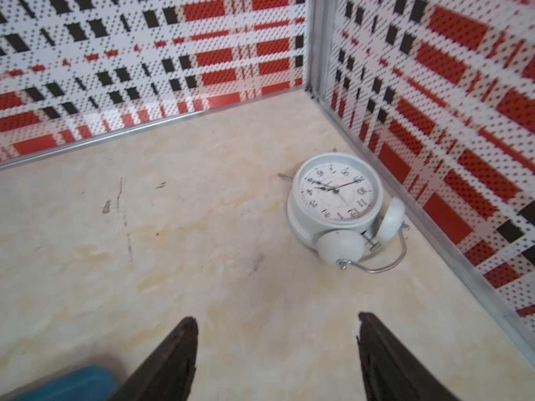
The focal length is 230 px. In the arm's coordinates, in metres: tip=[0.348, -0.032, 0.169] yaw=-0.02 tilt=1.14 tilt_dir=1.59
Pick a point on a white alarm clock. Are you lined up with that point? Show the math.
White alarm clock: pixel (337, 194)
Spot straight below the gripper: (288, 375)
Offset right in the image ≈ 0.064 m
Offset up in the image ≈ 0.164 m
Image right, in the arm's axes = (cos(yaw), sin(yaw)) = (cos(-0.02), sin(-0.02)) = (1.000, -0.020)
Image up, in the arm's axes = (-sin(yaw), cos(yaw)) = (0.020, 1.000)
Move = offset right × image right + offset up × image up = 0.064 × (1.000, -0.020) + 0.164 × (0.020, 1.000) = (0.067, 0.163) m
Target = tip + move = (0.348, -0.032) + (0.067, 0.163) = (0.415, 0.131) m
Length of the move = √(0.067² + 0.163²) = 0.176 m
Lined up (within 0.02 m)? 0.176 ≥ 0.02, so no
